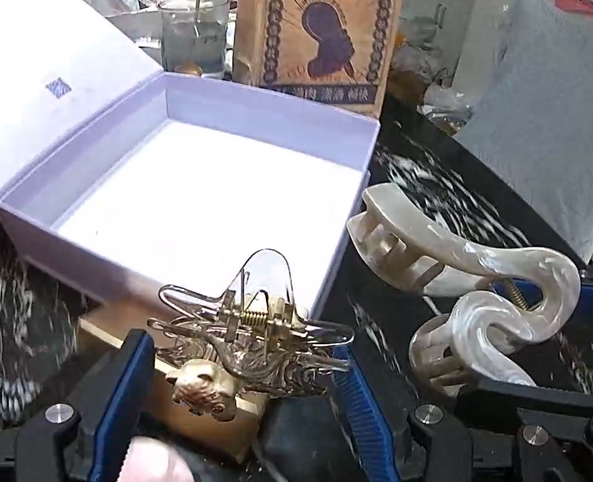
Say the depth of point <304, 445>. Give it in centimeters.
That's 19.3 cm.
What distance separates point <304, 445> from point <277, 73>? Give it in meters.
About 0.320 m apart.
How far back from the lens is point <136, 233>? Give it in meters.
I'd say 0.274 m.
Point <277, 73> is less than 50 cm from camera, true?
Yes.
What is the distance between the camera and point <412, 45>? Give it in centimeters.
I'd say 184.6 cm.
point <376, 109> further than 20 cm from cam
Yes.
